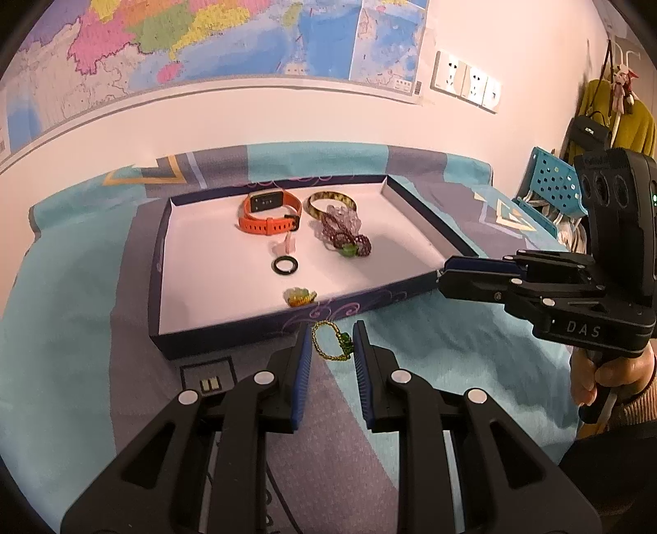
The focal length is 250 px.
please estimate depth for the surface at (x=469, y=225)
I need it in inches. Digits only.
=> 13.3
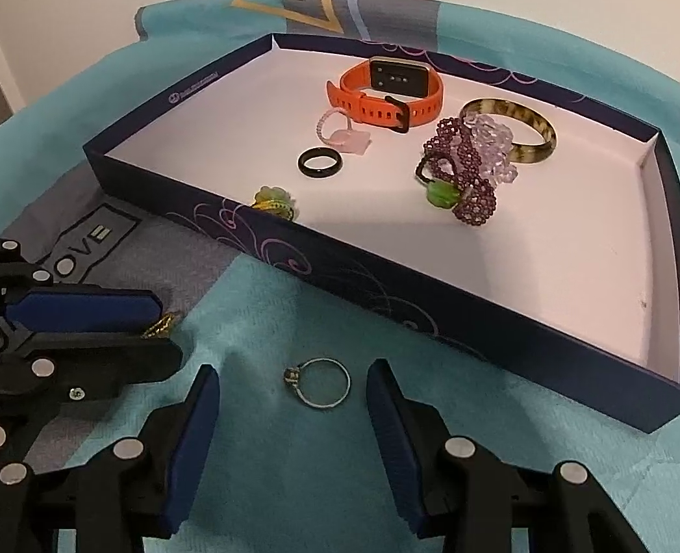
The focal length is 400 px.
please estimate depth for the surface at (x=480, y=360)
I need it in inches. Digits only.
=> 5.1
